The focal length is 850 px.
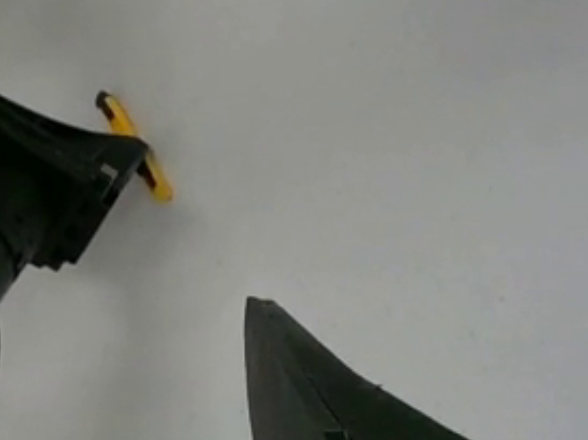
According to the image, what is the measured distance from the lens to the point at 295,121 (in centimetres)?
45.7

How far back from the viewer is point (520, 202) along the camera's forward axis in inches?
14.71

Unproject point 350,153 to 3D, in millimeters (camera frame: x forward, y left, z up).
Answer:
(433, -27, 33)

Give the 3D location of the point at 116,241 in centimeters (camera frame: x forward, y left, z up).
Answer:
(55.6, 11.8, -1.4)

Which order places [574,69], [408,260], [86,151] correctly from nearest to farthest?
1. [574,69]
2. [408,260]
3. [86,151]

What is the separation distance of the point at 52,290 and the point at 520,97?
367mm

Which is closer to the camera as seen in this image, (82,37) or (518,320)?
(518,320)

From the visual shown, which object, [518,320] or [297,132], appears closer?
[518,320]

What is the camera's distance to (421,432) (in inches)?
3.58

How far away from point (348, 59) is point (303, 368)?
13.47 inches

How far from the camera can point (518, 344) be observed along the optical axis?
0.371m

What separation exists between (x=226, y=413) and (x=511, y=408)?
0.560 feet

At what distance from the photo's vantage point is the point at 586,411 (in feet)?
1.154

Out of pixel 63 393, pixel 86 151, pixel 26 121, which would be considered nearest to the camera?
pixel 26 121

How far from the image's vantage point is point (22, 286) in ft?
2.072

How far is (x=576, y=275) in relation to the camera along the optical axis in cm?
35.7

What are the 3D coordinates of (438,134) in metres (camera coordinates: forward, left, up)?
(0.400, -0.064, 0.039)

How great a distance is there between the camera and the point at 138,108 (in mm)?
547

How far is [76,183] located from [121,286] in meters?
0.128

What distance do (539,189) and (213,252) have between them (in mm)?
196

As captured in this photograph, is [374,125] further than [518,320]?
Yes

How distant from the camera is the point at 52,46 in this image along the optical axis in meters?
0.620

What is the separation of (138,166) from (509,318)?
0.248 m
